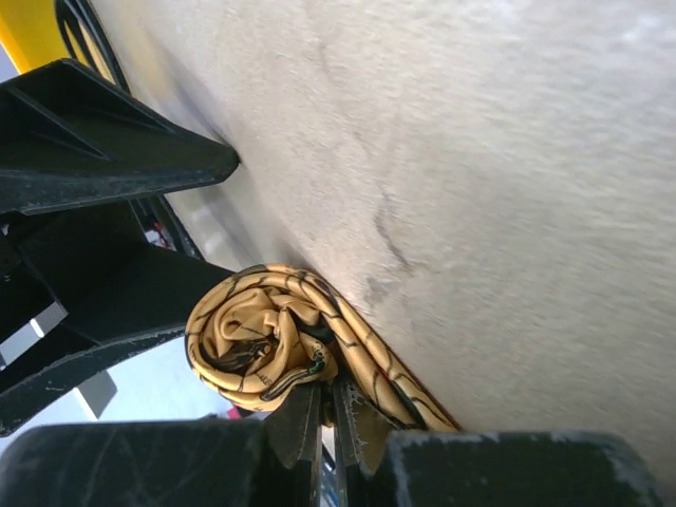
Find the roll and give the pixel. It may not be in the frame, in which case answer "null".
Answer: [263, 339]
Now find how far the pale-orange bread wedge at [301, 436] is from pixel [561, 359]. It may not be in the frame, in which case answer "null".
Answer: null
